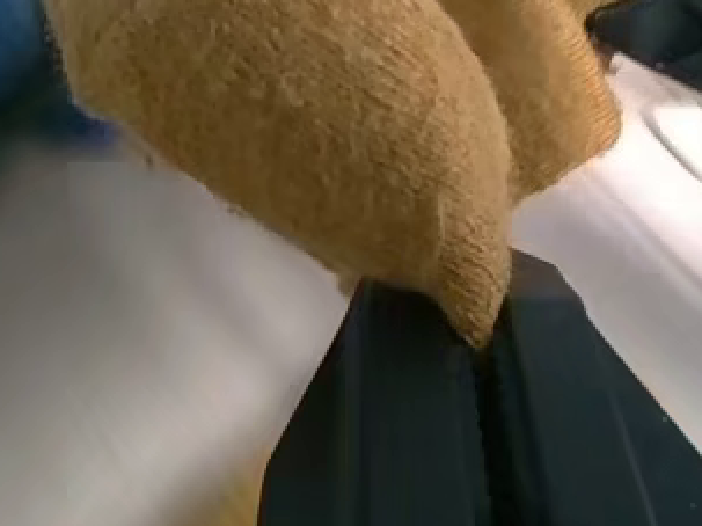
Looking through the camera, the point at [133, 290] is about 188 mm away.
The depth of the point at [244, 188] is 80 mm.
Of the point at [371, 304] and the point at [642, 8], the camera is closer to the point at [371, 304].
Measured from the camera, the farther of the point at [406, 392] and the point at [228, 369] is the point at [228, 369].
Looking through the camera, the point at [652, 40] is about 178 mm away.
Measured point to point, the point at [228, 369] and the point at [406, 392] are 125 mm apart.
